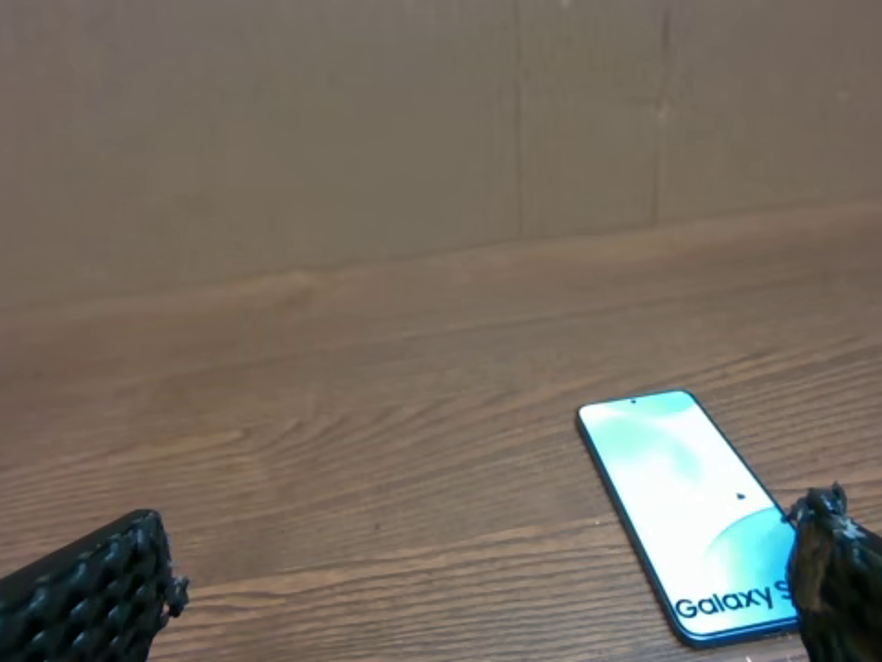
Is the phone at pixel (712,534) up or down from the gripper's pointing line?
In the gripper's own frame, pointing straight at the phone at pixel (712,534) requires the gripper to move down.
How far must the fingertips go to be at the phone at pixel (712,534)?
The Euclidean distance from the gripper fingertips to the phone at pixel (712,534) is 22.6 centimeters.
